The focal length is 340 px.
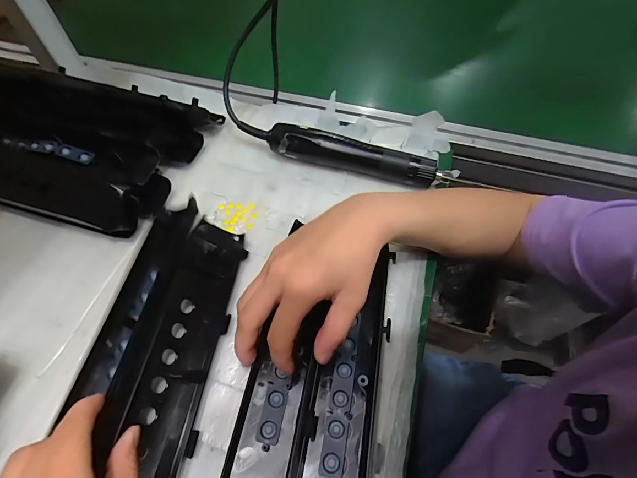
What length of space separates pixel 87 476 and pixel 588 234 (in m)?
0.376

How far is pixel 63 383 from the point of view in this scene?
0.925 ft

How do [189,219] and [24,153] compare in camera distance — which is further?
[24,153]

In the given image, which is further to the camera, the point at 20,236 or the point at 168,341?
the point at 20,236

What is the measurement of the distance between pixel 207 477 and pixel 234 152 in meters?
0.335

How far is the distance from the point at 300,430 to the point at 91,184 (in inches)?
13.11

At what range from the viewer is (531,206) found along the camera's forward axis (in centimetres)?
34.2

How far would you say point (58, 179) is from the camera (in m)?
0.373

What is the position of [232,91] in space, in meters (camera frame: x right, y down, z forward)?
(-0.129, -0.221, 0.511)

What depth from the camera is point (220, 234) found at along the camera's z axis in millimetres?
343

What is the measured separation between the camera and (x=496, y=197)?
1.147ft

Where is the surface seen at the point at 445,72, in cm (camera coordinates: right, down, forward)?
(44.0, -57.8, 118.7)

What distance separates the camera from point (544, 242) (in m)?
0.312

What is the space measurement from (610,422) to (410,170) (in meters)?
0.269

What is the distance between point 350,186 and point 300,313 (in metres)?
0.205

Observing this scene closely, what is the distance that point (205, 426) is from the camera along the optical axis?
0.887 ft

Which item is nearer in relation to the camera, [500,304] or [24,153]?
[24,153]

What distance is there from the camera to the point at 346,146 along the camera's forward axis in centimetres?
39.6

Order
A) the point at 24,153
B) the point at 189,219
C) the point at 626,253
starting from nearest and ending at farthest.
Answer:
the point at 626,253, the point at 189,219, the point at 24,153

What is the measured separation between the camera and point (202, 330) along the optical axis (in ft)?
0.990

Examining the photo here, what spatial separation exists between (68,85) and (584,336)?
1309 millimetres

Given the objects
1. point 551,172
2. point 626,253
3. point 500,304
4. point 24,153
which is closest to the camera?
point 626,253

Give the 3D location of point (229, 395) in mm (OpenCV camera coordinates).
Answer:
(-73, 130, 283)
